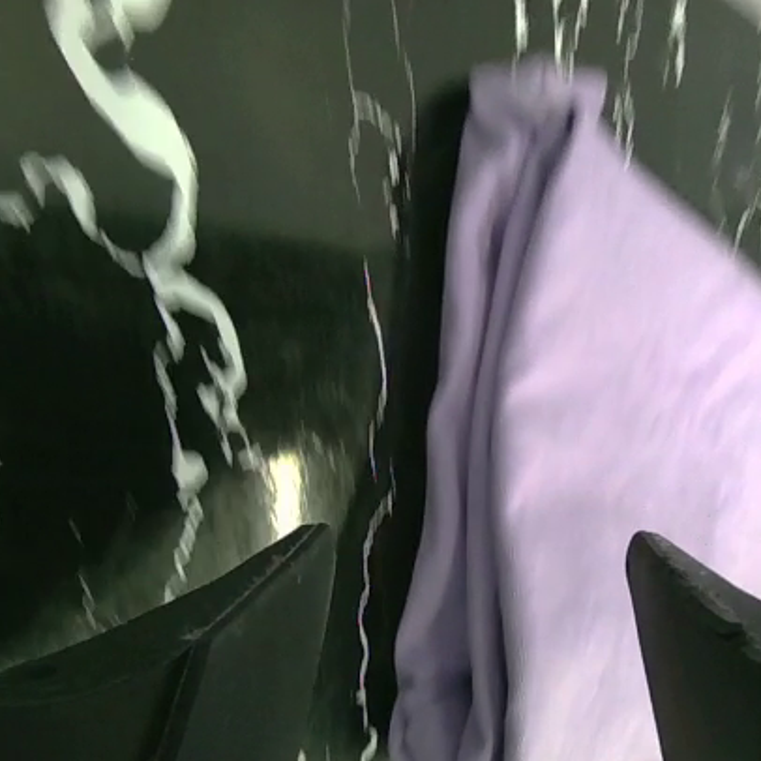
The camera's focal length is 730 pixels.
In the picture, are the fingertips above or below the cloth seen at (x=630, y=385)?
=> Below
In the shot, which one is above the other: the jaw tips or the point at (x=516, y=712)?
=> The jaw tips
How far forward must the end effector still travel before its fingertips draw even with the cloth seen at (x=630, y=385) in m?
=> 0.086 meters
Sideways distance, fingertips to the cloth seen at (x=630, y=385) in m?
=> Right: 0.046 meters
